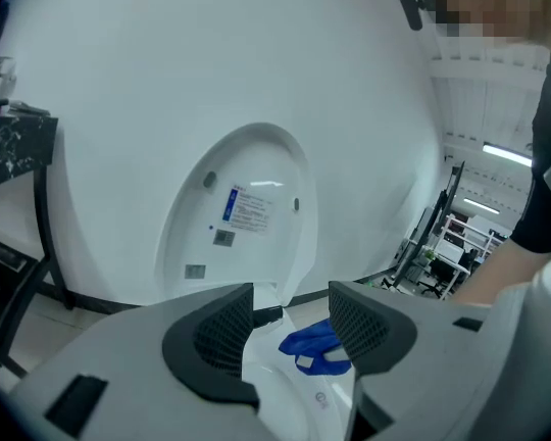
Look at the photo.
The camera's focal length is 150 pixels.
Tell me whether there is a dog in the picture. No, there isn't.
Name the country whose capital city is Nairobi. Kenya
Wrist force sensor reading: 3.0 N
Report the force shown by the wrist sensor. 3.0 N
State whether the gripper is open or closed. It is open.
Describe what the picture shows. A gripper with dark ridged fingertips is in front of a white toilet with its lid raised and a blue cloth on it, with a white wall behind and shelves in the background at the right.
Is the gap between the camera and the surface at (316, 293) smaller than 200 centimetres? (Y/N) Y
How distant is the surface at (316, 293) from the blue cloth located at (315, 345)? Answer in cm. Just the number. 111.5
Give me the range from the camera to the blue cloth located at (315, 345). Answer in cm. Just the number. 27.3
